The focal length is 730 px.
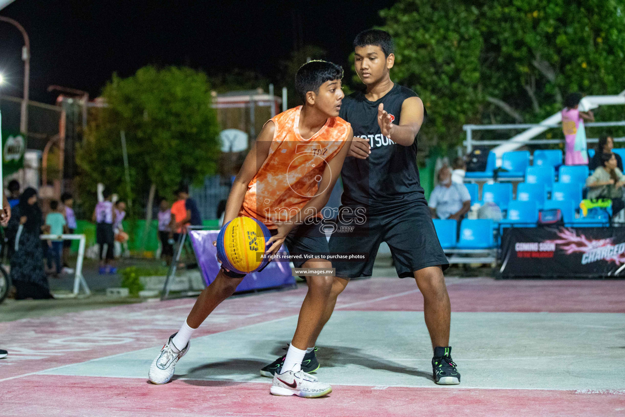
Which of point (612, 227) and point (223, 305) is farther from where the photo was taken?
point (612, 227)

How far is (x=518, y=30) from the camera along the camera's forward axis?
79.7 feet

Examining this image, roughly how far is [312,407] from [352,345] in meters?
2.09

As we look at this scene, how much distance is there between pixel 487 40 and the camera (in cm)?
2661

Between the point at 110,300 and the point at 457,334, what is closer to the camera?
the point at 457,334

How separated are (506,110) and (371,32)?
2413cm

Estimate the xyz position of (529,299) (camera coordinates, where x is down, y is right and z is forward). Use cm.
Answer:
(117, 280, 938)

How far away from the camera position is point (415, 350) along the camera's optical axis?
5.70 metres

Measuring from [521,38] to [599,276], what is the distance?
14454 millimetres

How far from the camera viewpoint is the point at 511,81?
88.2 feet

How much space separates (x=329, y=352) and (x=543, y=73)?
22.5 metres

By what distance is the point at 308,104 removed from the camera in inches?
169

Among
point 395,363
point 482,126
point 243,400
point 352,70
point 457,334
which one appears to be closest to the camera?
point 243,400

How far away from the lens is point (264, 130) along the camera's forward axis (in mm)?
4277

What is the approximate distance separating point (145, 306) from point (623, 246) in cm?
763

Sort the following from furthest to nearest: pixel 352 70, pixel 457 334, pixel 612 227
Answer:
pixel 352 70, pixel 612 227, pixel 457 334

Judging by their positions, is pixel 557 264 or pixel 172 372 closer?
pixel 172 372

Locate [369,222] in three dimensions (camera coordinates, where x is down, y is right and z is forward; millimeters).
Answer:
(94, 368, 4715)

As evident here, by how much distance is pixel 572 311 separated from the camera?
313 inches

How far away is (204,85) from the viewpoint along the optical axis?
3344cm

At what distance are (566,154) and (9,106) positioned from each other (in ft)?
72.7

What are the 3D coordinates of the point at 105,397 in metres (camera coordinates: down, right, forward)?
(1.09, -1.19, 4.19)

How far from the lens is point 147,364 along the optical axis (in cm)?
525
